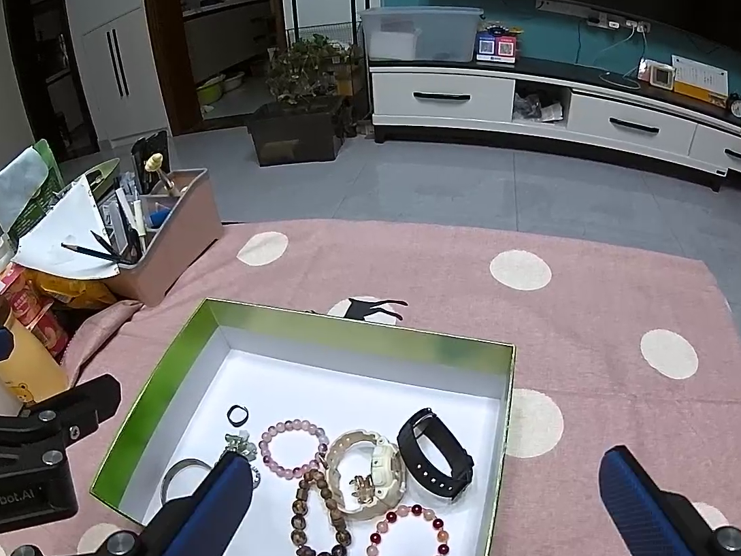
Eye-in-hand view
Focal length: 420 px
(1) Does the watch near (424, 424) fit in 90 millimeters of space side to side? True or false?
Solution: true
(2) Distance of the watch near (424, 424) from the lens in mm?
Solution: 319
